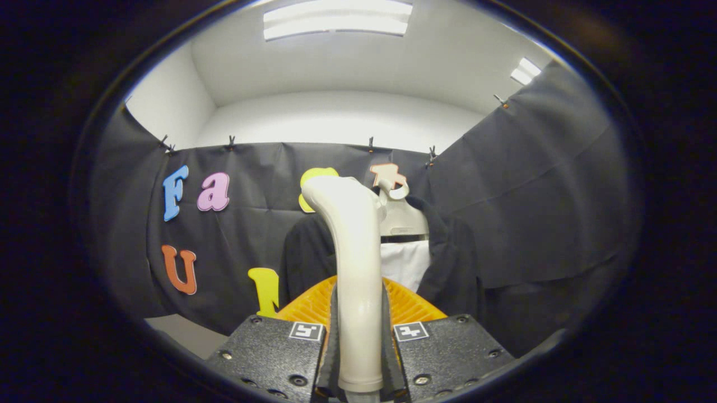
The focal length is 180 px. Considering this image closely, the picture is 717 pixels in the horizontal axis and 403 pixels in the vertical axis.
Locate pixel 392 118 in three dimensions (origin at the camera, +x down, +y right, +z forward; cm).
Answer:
(-71.3, 20.5, 113.7)

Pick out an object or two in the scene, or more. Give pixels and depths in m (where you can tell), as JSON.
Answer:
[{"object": "white shirt", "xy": [407, 263], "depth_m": 0.294}, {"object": "cream plastic curved steamer handle", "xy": [354, 268]}, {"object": "dark jacket", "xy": [454, 263], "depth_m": 0.290}, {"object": "pale hanger", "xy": [400, 215]}]

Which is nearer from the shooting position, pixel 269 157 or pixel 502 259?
pixel 502 259

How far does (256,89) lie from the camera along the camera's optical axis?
1.023m

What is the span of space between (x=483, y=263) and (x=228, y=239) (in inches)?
41.32

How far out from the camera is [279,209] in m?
0.719

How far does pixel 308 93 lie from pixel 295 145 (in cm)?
71.2

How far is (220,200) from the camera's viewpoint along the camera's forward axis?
636 millimetres

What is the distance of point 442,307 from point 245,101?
1.815m

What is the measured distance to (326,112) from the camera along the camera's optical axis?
103.8 cm

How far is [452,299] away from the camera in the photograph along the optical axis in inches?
10.39

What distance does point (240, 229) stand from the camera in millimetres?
638

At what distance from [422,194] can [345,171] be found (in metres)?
0.432

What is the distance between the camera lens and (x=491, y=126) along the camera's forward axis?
0.513 m

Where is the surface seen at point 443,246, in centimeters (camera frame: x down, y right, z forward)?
(8.6, 14.4, 29.7)

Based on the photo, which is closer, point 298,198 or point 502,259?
point 502,259

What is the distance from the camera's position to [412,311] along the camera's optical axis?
7.9cm

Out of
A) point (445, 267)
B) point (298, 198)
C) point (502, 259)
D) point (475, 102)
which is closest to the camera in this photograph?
point (445, 267)
